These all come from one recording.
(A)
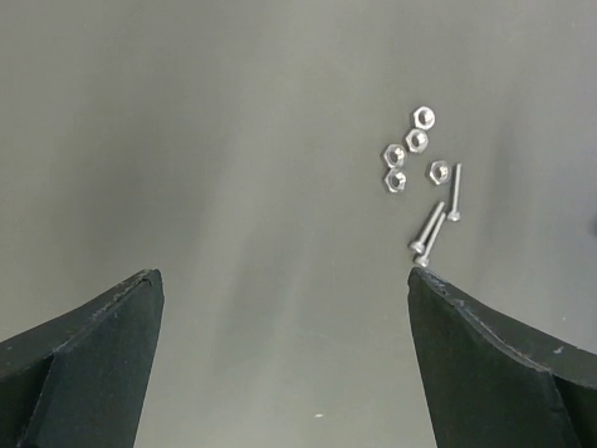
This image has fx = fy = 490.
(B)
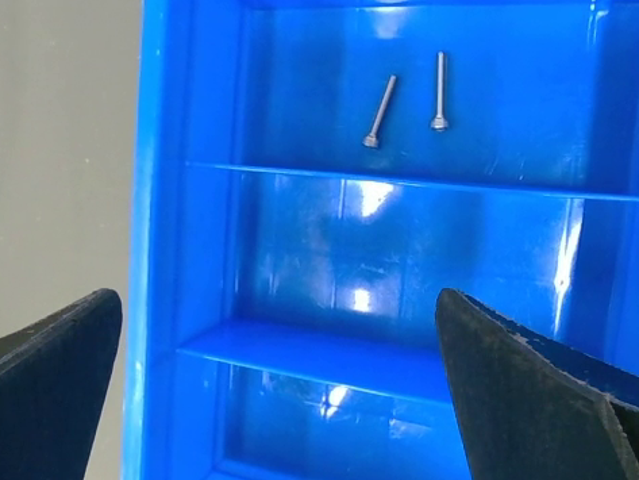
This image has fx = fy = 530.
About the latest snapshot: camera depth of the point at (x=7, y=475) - 0.09 m
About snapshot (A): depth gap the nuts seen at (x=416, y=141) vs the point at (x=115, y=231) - 0.05 m
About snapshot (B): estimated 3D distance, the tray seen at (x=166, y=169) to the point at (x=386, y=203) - 0.11 m
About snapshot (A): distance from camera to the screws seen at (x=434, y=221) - 0.30 m
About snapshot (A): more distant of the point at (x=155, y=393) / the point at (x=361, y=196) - The point at (x=361, y=196)
